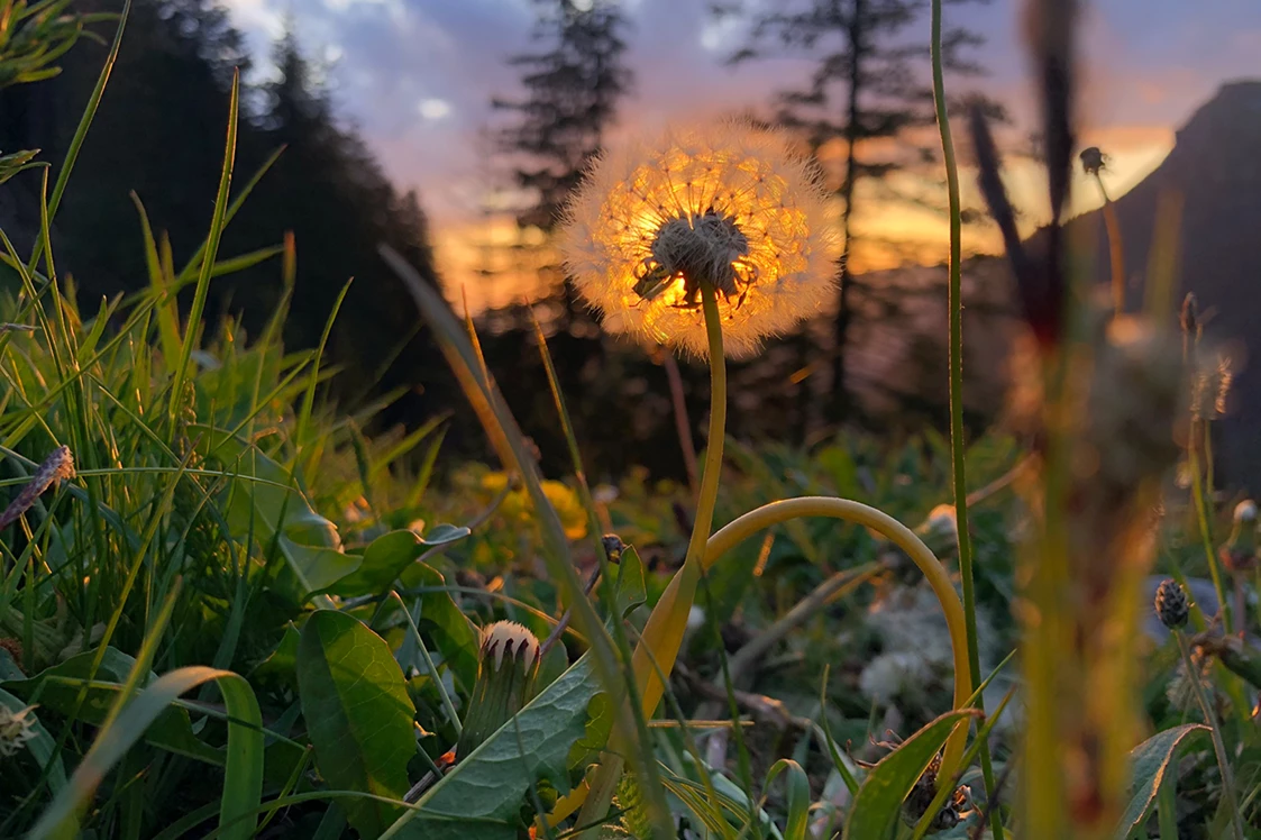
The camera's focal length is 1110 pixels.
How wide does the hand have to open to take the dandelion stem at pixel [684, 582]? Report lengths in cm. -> Just about 0.3 cm.
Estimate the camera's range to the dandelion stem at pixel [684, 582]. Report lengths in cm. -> Roughly 15.5 cm from the viewpoint.
